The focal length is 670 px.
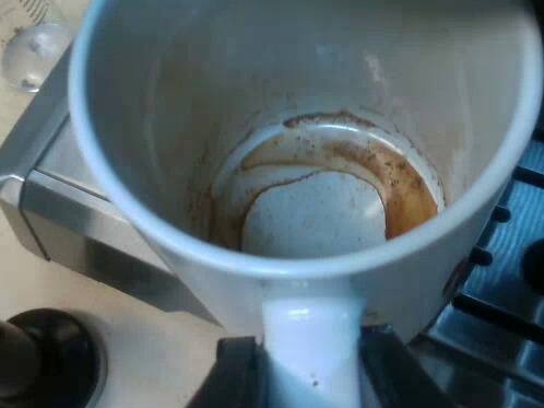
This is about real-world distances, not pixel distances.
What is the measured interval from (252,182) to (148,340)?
0.12m

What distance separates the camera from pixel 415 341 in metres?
0.20

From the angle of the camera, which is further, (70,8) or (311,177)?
(70,8)

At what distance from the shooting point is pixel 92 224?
23.7 centimetres

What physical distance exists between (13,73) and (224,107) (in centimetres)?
19.5

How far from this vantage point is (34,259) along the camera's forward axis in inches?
11.67

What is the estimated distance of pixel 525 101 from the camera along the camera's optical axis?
11.0cm

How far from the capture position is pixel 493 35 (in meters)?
0.13

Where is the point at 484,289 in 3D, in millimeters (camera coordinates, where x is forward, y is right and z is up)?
(202, 65, -26)

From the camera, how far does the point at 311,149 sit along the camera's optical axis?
0.18 meters

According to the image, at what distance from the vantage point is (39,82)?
32.6 centimetres

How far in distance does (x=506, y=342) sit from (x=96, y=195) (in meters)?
0.15

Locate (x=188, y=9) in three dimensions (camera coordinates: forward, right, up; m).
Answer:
(0.145, -0.018, 0.041)

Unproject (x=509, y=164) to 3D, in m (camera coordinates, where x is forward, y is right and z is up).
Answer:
(0.106, 0.038, 0.006)

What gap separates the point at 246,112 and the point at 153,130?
0.04 metres

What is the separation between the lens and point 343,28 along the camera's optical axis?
16.1 centimetres

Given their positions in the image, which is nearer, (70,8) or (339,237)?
(339,237)

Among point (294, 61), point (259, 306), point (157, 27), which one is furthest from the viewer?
point (294, 61)

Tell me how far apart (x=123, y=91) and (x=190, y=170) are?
0.04 m

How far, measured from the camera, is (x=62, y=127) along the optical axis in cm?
25.5

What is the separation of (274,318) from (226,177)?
7.9cm

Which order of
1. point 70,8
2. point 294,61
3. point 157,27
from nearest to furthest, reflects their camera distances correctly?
1. point 157,27
2. point 294,61
3. point 70,8

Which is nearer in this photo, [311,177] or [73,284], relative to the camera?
[311,177]
